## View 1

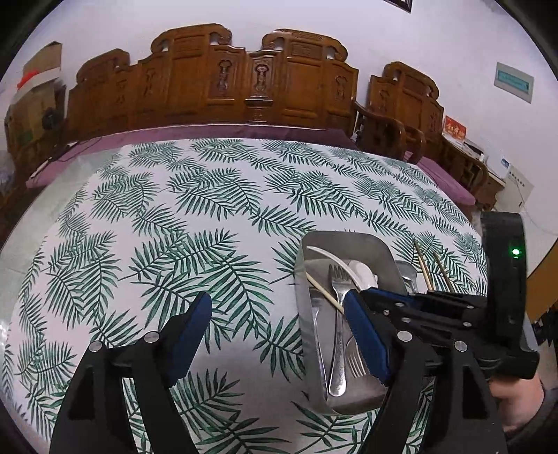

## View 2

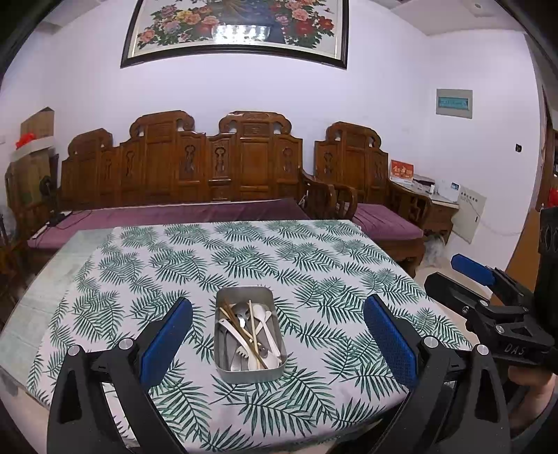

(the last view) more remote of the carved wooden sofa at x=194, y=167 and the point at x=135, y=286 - the carved wooden sofa at x=194, y=167
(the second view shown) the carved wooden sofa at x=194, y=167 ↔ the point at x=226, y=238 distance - 87 cm
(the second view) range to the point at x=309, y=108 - 141 cm
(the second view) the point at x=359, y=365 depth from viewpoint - 35 cm
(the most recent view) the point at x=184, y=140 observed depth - 130 cm
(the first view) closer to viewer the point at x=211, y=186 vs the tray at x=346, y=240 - the tray at x=346, y=240
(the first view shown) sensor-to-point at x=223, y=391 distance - 17 cm
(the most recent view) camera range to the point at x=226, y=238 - 77 cm
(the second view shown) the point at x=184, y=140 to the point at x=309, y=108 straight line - 96 cm
